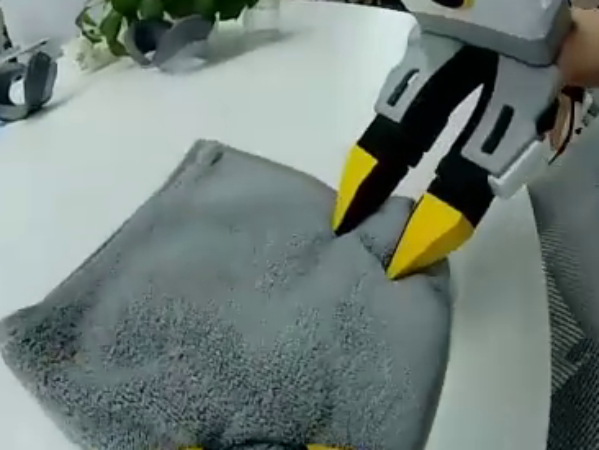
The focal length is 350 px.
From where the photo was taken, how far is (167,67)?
1.614ft

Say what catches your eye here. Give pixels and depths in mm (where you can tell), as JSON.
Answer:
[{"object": "grey headset", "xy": [18, 84]}, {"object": "grey folded towel", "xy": [231, 328], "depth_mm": 130}]

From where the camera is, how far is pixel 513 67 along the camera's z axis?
12.5cm

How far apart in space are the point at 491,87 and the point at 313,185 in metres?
0.121

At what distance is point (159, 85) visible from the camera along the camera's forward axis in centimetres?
43.6

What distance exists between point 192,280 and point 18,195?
256 mm

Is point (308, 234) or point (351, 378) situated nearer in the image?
point (351, 378)

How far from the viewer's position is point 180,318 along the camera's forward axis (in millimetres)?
129

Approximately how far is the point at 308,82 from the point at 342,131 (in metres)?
0.144

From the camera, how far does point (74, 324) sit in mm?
114

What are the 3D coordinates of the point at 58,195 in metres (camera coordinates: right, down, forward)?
(-0.206, -0.035, 0.248)

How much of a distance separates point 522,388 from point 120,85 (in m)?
0.593

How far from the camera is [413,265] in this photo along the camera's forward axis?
157mm

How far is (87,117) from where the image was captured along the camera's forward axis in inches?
14.86

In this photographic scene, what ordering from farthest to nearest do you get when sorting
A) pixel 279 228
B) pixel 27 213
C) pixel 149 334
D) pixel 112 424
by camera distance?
1. pixel 27 213
2. pixel 279 228
3. pixel 149 334
4. pixel 112 424

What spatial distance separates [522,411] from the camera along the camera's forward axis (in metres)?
0.129

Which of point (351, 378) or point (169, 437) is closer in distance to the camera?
point (169, 437)

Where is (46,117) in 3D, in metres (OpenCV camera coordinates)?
(-0.374, -0.188, 0.410)
